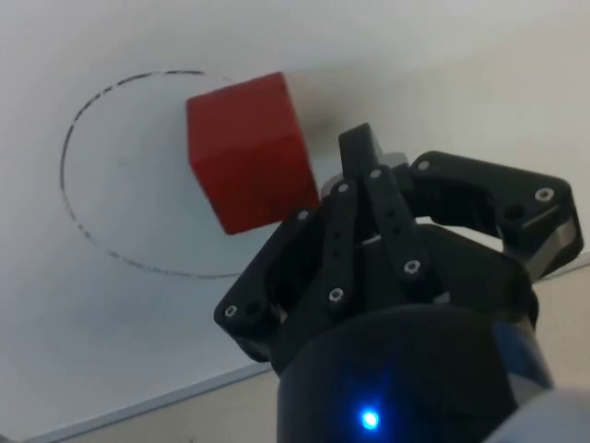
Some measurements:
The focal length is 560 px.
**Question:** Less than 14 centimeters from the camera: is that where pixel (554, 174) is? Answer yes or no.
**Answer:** no

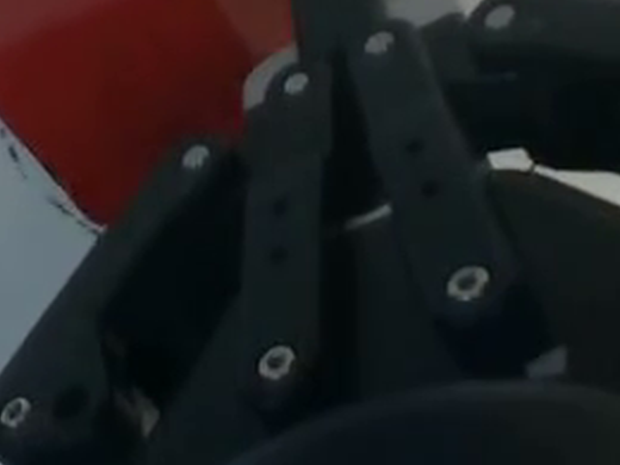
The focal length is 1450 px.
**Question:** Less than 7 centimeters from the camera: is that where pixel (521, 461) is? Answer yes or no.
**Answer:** no

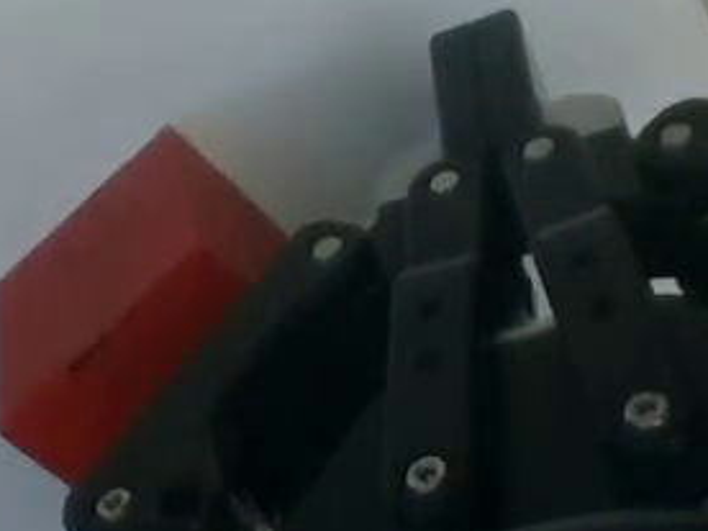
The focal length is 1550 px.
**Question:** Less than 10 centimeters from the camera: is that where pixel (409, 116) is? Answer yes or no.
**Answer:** no

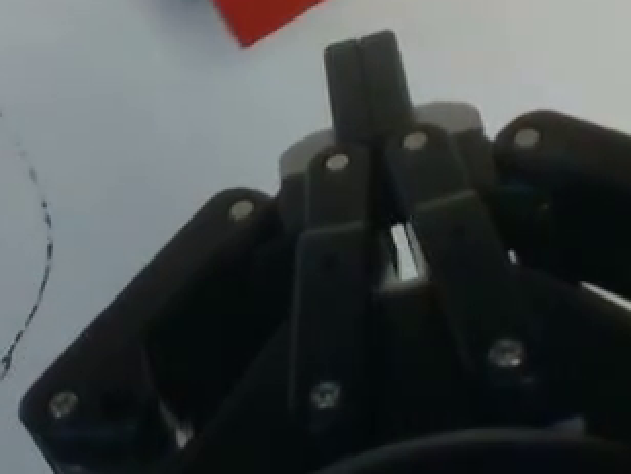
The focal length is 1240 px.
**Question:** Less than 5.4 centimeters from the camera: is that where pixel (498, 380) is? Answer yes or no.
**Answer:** no

